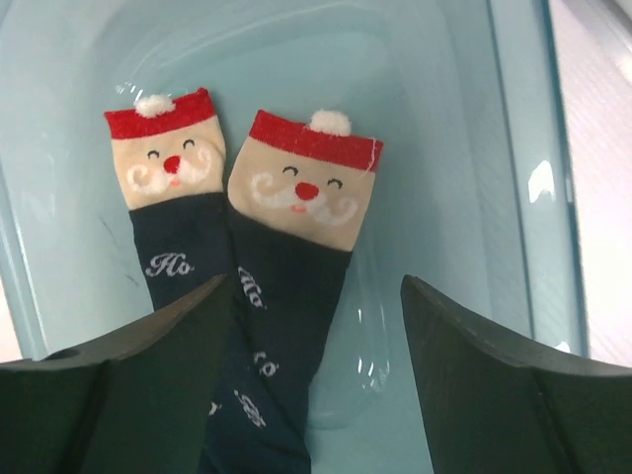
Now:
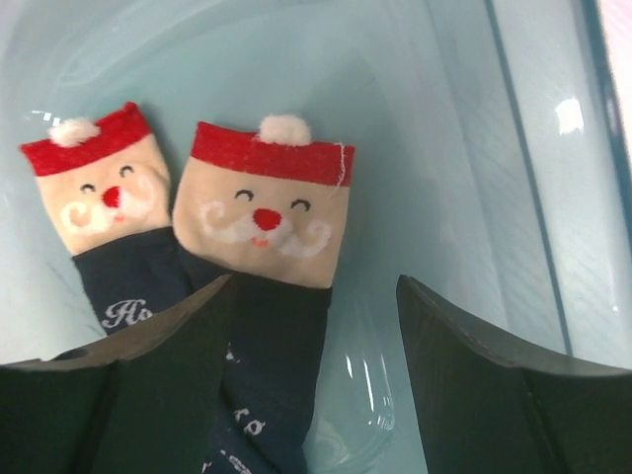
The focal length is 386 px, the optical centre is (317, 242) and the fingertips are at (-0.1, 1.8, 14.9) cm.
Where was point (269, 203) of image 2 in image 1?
[310, 179]
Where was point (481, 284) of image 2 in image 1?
[473, 269]
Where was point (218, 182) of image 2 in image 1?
[270, 158]
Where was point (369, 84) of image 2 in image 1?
[401, 95]
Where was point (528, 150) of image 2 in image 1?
[516, 174]
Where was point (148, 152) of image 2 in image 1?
[212, 130]
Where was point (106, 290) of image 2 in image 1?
[153, 243]
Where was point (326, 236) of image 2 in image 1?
[353, 210]
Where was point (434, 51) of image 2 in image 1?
[453, 76]
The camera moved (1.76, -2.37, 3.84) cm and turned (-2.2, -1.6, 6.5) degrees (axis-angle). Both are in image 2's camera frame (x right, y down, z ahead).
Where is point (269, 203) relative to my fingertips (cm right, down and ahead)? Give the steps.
In image 1: (310, 179)
Lens distortion: small
Without the rotation = (310, 179) rotated by (2.2, 1.6, -6.5) degrees = (313, 164)
Shift in x = 313 - 269 = 44 px
Pixels from centre = 313 - 317 = -4 px
Depth = (focal length * move right - pixels from centre * move ahead) / shift = (386 * 1.76 - (-4) * 3.84) / 44 = (679.36 - (-15.36)) / 44 = 694.72 / 44 = 15.8 cm
Right of the camera = (x - centre x) * depth / focal length = (269 - 317) * 15.8 / 386 = -2.0 cm
Down from the camera = (y - centre y) * depth / focal length = (203 - 242) * 15.8 / 386 = -1.6 cm
Offset = (right, down, depth) - fingertips = (-2.0, -1.6, 15.8) - (-0.1, 1.8, 14.9) = (-1.9, -3.4, 0.9) cm
Is that point where the fingertips would close? no
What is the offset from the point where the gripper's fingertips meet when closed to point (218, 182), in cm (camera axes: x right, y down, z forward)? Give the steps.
In image 1: (270, 158)
Lens distortion: small
Without the rotation = (270, 158) rotated by (2.2, 1.6, -6.5) degrees = (270, 148)
Shift in x = 270 - 218 = 52 px
Pixels from centre = 270 - 317 = -47 px
Depth = (focal length * move right - pixels from centre * move ahead) / shift = (386 * 1.76 - (-47) * 3.84) / 52 = (679.36 - (-180.48)) / 52 = 859.84 / 52 = 16.5 cm
Right of the camera = (x - centre x) * depth / focal length = (218 - 317) * 16.5 / 386 = -4.2 cm
Down from the camera = (y - centre y) * depth / focal length = (182 - 242) * 16.5 / 386 = -2.6 cm
Offset = (right, down, depth) - fingertips = (-4.2, -2.6, 16.5) - (-0.1, 1.8, 14.9) = (-4.1, -4.4, 1.6) cm
Is that point where the fingertips would close? no
